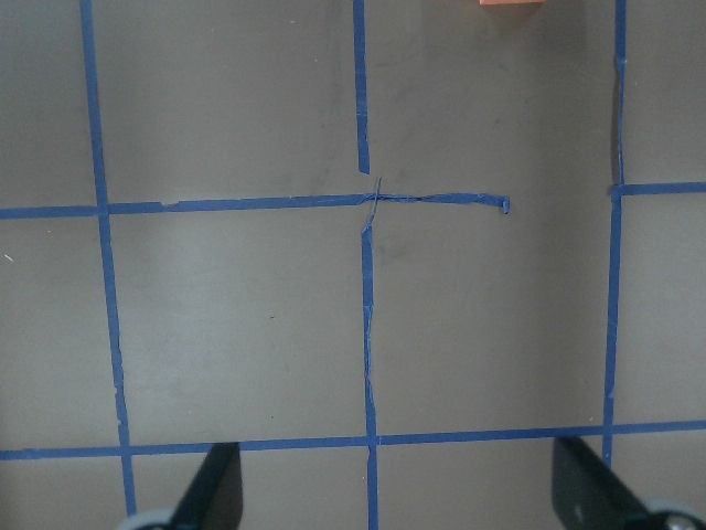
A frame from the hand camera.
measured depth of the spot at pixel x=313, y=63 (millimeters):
464
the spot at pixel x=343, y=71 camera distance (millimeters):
466
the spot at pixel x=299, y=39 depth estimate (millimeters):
461
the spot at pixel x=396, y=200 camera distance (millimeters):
482
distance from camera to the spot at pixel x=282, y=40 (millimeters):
461
